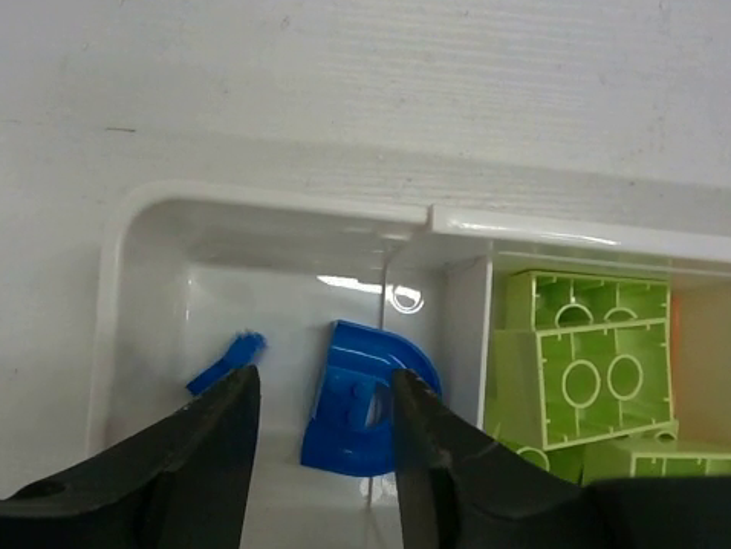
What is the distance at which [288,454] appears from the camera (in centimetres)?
19.5

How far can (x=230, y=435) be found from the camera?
118 millimetres

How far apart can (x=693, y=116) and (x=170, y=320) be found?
0.205 metres

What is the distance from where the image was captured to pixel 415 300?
204 mm

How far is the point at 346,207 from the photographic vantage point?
14.7 centimetres

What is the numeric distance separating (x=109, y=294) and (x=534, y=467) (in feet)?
0.331

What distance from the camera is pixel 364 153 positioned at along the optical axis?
0.211m

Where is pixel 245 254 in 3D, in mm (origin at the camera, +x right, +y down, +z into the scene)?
(-39, -6, 193)

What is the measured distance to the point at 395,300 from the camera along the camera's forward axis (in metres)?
0.204

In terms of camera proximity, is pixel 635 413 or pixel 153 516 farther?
pixel 635 413

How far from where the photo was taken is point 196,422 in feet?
0.333

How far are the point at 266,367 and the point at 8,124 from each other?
0.115 metres

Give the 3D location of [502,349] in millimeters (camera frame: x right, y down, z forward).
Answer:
(38, 21, 168)

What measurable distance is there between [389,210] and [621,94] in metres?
0.131

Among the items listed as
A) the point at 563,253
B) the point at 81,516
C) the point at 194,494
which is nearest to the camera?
the point at 81,516

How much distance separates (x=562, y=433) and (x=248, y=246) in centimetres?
10.7

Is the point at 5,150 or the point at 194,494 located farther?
the point at 5,150

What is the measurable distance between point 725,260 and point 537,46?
10.8 cm

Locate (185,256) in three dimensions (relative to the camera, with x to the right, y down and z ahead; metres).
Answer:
(-0.056, -0.006, 0.187)

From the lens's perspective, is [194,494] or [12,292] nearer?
[194,494]

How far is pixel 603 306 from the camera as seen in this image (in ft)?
0.628

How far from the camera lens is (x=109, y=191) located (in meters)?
0.197

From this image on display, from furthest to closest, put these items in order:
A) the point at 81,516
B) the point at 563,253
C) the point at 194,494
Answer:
the point at 563,253 → the point at 194,494 → the point at 81,516
